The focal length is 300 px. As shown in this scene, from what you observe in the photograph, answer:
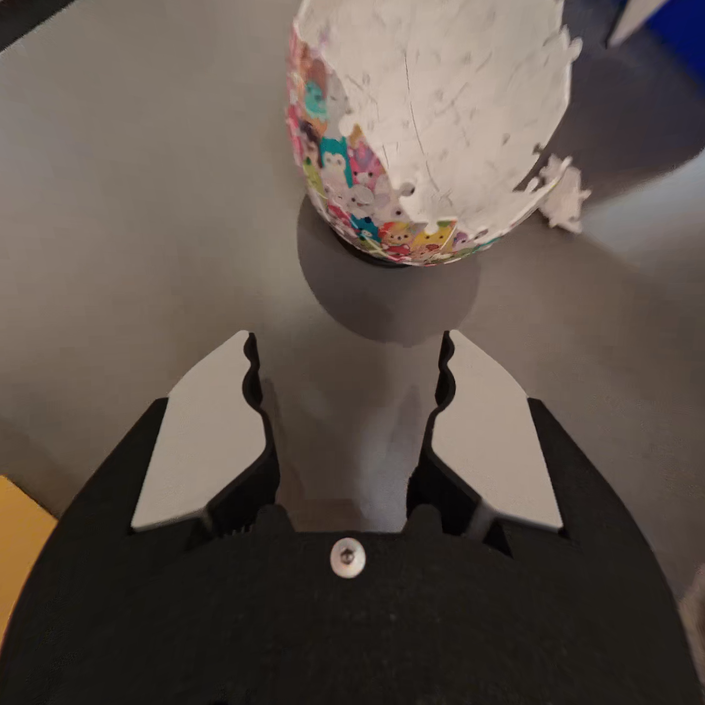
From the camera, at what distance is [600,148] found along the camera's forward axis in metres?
0.234

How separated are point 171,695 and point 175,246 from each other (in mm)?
204

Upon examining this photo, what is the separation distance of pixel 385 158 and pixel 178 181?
133 millimetres

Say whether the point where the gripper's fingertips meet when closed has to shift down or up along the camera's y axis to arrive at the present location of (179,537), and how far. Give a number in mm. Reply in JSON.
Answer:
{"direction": "down", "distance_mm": 44}

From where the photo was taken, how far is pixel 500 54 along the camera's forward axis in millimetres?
146

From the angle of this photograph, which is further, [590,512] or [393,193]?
[393,193]

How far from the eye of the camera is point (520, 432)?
76mm

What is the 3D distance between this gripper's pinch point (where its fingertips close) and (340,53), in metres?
0.142

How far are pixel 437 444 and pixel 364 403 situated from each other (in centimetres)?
12.1

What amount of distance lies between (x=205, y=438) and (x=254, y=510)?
21mm

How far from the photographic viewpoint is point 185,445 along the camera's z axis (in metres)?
0.072

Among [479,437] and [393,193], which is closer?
[479,437]

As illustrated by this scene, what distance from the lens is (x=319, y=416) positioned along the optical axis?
18.8cm

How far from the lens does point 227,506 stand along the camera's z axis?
0.206 ft

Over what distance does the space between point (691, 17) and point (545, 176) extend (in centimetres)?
17.7

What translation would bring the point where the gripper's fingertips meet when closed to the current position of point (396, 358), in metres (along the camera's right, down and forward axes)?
(0.031, 0.014, 0.055)

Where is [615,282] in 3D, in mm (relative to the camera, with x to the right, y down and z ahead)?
(200, -53, 225)

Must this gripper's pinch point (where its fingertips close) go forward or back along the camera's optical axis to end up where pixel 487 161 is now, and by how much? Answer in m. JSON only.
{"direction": "forward", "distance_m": 0.029}

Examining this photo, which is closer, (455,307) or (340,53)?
(340,53)

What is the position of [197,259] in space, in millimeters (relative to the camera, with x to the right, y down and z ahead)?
(-98, -59, 186)

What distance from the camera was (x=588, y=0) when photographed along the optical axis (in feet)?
0.805

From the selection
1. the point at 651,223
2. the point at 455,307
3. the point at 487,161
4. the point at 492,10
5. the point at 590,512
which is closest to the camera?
the point at 590,512

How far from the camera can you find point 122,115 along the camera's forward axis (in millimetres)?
187

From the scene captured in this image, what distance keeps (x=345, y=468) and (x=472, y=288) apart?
0.151m

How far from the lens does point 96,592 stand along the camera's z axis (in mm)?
48

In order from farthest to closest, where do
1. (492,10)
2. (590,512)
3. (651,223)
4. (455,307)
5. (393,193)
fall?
(651,223)
(455,307)
(492,10)
(393,193)
(590,512)

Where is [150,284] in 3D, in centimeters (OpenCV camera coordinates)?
(-12.4, -4.2, 18.1)
